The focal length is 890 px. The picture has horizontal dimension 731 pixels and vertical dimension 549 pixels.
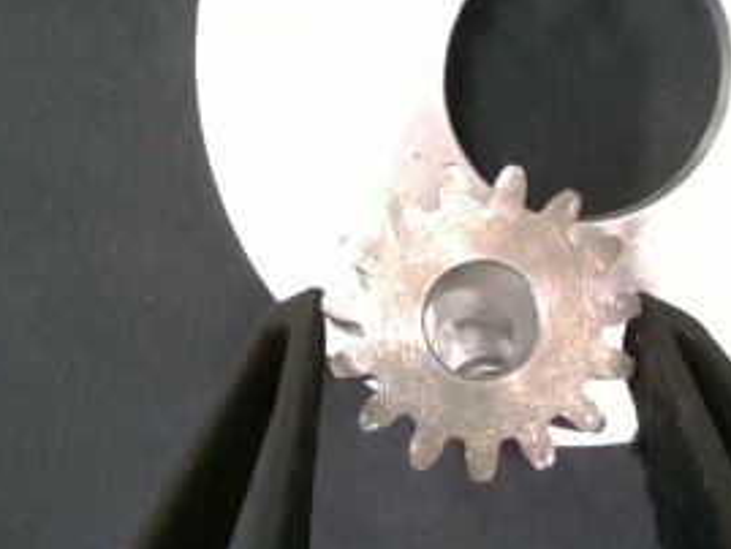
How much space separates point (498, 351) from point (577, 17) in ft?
0.232

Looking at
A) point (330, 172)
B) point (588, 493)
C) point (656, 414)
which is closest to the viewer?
point (656, 414)

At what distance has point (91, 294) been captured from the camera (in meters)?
0.173

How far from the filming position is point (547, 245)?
0.113 meters

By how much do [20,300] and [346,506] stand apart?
0.252ft

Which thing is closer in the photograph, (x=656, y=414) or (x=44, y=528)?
(x=656, y=414)

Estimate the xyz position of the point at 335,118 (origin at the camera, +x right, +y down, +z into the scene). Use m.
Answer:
(-0.005, -0.027, 0.156)

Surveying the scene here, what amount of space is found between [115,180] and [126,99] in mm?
15

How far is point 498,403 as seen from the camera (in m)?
0.116

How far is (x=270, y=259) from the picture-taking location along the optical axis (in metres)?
0.160

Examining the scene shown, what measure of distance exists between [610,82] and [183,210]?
8.2cm

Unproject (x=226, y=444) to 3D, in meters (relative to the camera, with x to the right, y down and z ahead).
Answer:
(-0.015, 0.018, 0.093)

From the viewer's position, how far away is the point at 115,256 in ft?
0.563

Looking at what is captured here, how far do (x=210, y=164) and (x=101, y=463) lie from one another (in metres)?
0.066

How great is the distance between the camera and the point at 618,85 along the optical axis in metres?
0.161

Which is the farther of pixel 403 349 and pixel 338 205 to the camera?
pixel 338 205

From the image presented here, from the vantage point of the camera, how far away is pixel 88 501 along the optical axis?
182 millimetres

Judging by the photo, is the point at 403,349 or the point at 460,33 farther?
the point at 460,33

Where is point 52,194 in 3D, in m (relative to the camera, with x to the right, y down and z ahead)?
(-0.059, -0.015, 0.170)

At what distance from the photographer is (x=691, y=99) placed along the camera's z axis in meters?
0.160

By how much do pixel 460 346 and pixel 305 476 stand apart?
0.112ft

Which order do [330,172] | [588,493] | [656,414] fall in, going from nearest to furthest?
[656,414]
[330,172]
[588,493]

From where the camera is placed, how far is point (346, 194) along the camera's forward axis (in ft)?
0.519
